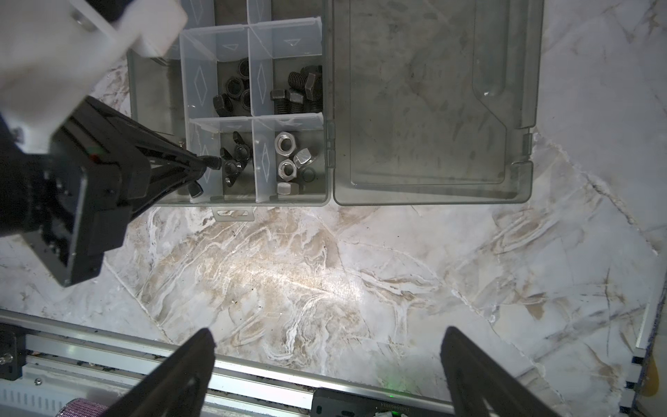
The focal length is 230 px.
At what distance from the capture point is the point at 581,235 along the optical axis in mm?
246

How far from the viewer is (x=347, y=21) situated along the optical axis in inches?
9.81

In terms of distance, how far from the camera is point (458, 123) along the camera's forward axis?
0.248m

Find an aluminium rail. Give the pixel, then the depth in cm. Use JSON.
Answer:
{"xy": [253, 368], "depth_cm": 29.8}

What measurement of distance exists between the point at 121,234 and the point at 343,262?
0.202m

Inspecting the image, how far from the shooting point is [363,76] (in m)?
0.253

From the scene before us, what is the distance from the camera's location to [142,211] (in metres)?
0.161

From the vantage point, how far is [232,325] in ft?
0.969

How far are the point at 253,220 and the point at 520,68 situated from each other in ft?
1.059

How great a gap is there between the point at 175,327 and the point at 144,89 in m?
0.268

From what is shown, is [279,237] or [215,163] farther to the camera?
[279,237]

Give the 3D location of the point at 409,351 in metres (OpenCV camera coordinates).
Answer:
(0.094, 0.159, 0.276)

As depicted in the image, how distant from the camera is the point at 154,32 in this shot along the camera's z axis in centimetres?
10.8

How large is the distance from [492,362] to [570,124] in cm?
28.3

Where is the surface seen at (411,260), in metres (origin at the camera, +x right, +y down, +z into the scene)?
(0.093, 0.056, 0.266)

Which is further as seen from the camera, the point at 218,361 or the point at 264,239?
the point at 218,361

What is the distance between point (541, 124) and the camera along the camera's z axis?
240mm

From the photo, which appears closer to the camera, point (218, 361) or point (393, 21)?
point (393, 21)
